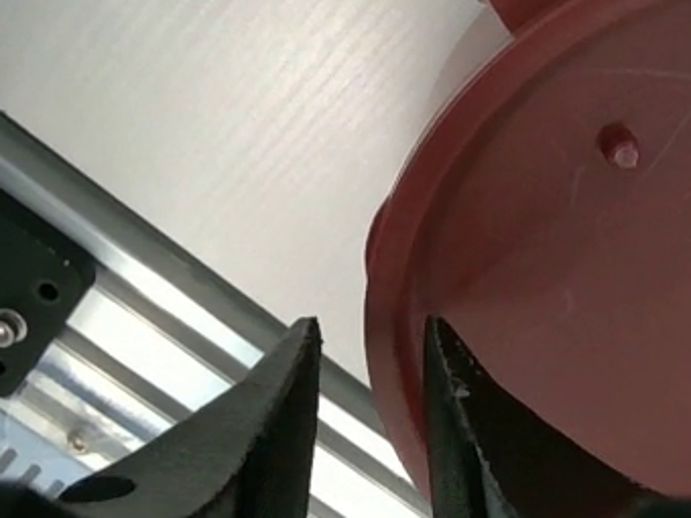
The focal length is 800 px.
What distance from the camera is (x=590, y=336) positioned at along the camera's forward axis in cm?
15.4

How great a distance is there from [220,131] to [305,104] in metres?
0.029

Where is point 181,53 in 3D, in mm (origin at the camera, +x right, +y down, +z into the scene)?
(-49, -61, 237)

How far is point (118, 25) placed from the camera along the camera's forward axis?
9.31 inches

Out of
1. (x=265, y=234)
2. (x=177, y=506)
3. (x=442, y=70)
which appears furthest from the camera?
(x=265, y=234)

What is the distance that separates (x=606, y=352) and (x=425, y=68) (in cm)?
10.7

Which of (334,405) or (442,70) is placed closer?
(442,70)

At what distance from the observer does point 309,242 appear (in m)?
0.259

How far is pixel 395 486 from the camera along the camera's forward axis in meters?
0.299

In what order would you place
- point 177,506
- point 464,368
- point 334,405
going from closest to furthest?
1. point 177,506
2. point 464,368
3. point 334,405

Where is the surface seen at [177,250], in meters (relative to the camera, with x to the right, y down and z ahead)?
(-0.056, -0.003, 0.272)

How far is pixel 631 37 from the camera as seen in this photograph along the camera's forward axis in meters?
0.127

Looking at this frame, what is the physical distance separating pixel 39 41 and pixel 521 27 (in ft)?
0.557

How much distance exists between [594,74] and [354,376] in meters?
0.172

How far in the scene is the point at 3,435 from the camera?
311 mm

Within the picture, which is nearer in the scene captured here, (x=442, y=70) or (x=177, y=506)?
(x=177, y=506)

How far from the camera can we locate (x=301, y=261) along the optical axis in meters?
0.263

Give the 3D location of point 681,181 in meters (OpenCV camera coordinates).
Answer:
(0.059, -0.014, 0.136)

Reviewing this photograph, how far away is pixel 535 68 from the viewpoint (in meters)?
0.126

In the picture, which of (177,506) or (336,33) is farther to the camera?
(336,33)

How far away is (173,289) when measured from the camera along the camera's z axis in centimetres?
27.5

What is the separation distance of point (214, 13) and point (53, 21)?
0.050 m

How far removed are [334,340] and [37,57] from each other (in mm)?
131
